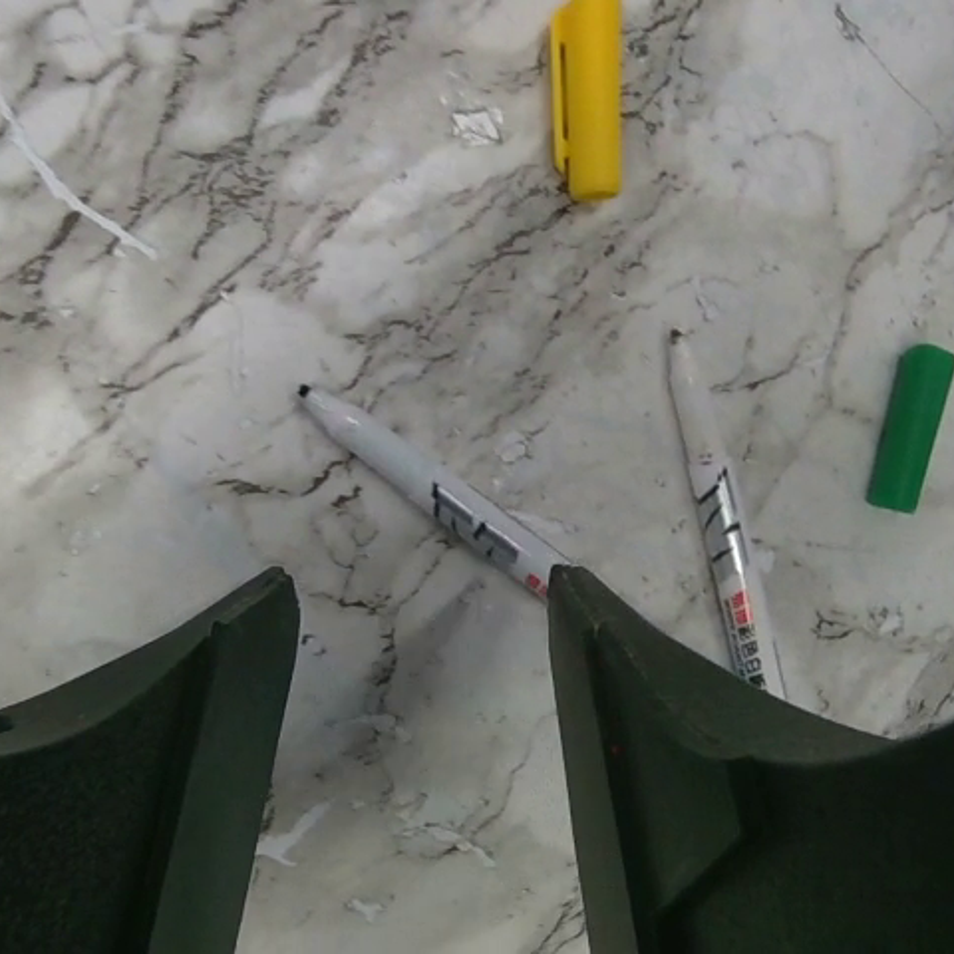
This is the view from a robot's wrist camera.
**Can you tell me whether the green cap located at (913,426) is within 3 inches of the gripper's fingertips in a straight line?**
no

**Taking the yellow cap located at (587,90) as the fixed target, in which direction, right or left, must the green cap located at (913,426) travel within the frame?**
left

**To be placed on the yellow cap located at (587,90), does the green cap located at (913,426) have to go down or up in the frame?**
up

